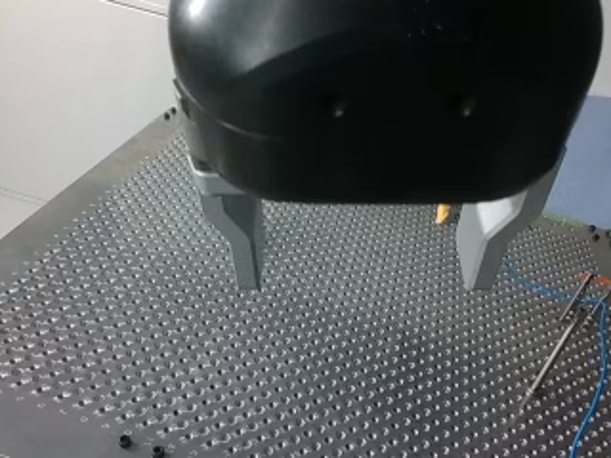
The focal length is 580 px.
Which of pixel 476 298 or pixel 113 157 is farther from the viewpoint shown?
pixel 113 157

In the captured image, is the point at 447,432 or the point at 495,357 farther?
the point at 495,357

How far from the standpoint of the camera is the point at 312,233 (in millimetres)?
822

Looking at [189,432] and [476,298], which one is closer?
[189,432]

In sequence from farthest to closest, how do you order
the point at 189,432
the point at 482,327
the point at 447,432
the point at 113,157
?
the point at 113,157
the point at 482,327
the point at 447,432
the point at 189,432

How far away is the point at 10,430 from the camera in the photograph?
48.5cm

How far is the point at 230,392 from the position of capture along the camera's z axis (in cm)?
55.9

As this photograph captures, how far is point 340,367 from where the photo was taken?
0.614m

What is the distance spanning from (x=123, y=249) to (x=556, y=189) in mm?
793

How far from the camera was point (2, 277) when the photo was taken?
0.634 meters

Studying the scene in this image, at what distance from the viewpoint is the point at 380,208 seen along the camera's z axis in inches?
36.26

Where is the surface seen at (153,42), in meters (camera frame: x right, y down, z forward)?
(-0.379, -0.465, 1.482)

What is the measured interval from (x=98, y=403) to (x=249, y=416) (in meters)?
0.135

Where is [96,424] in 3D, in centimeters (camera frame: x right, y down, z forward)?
(-18.1, 16.9, 50.4)

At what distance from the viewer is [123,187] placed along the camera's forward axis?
0.826 m

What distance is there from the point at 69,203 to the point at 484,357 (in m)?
0.557

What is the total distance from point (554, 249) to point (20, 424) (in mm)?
780

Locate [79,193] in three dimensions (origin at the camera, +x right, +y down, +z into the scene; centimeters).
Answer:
(-30.4, -4.7, 79.4)

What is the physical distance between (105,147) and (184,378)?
4.155 ft

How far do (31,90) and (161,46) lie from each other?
445mm

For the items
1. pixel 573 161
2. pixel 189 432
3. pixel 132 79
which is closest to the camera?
pixel 189 432

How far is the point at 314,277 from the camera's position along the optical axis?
2.420 ft

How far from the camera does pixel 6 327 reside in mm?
576
